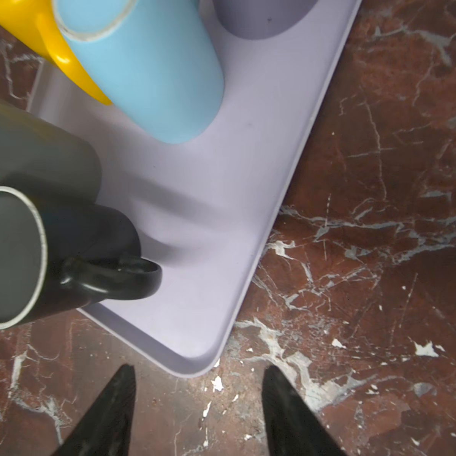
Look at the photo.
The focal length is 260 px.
Q1. After exchanging the two side halves of this picture, would the left half contain the black mug?
A1. No.

Q2. Would the black mug sit on the left once the photo is rotated through 180 degrees?
A2. No.

